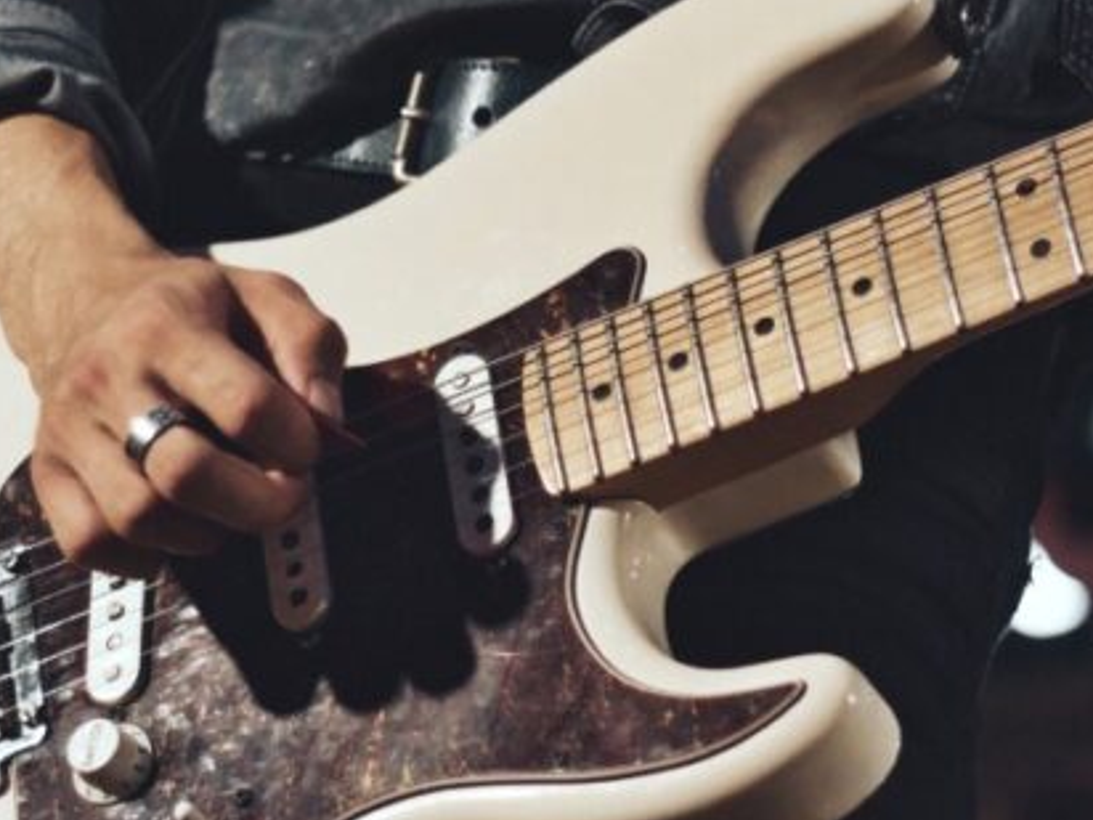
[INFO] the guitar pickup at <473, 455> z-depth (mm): 1019
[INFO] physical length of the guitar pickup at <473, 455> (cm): 6.6
